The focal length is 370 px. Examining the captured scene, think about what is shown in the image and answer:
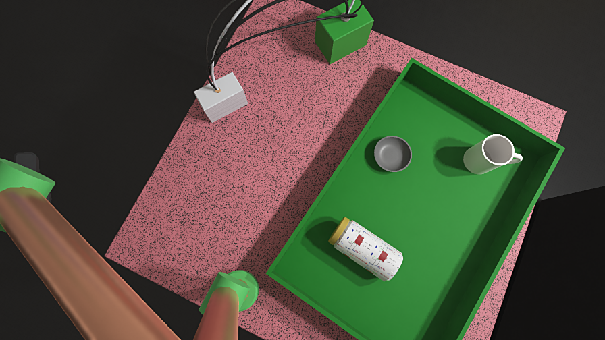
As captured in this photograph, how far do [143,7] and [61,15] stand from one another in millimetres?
377

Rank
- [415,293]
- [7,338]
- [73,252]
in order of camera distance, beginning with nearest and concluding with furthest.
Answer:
[73,252]
[415,293]
[7,338]

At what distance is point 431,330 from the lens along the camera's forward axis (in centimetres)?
80.5

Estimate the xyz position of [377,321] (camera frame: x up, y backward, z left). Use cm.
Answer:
(-33.5, -80.9, -16.5)

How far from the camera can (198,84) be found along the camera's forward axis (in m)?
1.608

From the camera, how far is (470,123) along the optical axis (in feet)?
2.994

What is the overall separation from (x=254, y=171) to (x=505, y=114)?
598 millimetres

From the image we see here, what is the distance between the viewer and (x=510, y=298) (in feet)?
4.580

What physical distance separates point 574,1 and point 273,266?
190.3 cm

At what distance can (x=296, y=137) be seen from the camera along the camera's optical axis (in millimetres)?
907

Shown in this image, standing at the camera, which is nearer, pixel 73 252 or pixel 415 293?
pixel 73 252

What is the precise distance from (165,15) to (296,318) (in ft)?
4.889

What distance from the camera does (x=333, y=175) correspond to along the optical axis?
80.9cm

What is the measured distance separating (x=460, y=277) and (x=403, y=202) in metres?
0.208

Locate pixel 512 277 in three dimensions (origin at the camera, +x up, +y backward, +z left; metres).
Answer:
(-0.420, -1.427, -0.820)

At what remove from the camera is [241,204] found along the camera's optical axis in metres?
0.869

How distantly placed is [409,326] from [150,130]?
4.169ft

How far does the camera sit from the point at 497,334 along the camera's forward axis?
1.377 metres

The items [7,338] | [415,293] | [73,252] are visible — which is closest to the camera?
[73,252]

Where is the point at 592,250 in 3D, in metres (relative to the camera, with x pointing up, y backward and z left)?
(-0.244, -1.109, -0.878)

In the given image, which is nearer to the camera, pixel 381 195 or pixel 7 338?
pixel 381 195

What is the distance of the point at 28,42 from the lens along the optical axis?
5.422 ft
